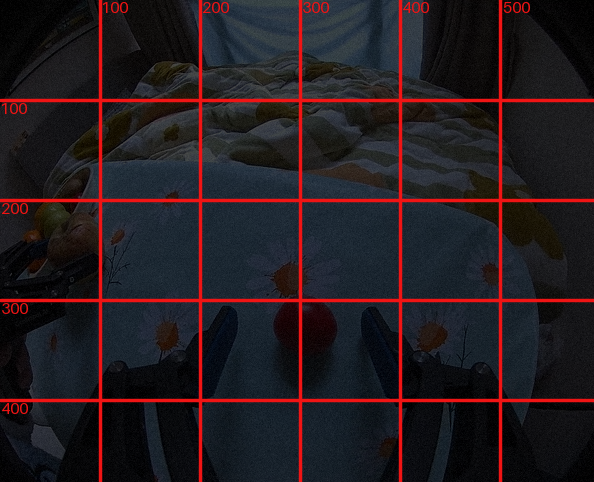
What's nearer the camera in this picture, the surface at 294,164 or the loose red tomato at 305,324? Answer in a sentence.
Looking at the surface at 294,164 and the loose red tomato at 305,324, the camera sits closer to the loose red tomato at 305,324.

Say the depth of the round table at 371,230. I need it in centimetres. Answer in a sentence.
Measured from the camera, the round table at 371,230 is 15.6cm away.

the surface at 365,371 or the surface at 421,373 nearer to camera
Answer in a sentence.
Between the surface at 421,373 and the surface at 365,371, the nearer to the camera turns out to be the surface at 421,373.

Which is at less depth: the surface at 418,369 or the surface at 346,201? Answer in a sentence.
Of the two, the surface at 418,369 and the surface at 346,201, the one nearest the camera is the surface at 418,369.

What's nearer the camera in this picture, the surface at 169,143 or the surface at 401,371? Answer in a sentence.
Of the surface at 169,143 and the surface at 401,371, the shallower in depth is the surface at 401,371.

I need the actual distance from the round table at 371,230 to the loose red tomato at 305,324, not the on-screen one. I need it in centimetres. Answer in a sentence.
Going straight from the round table at 371,230 to the loose red tomato at 305,324 covers 8.6cm.

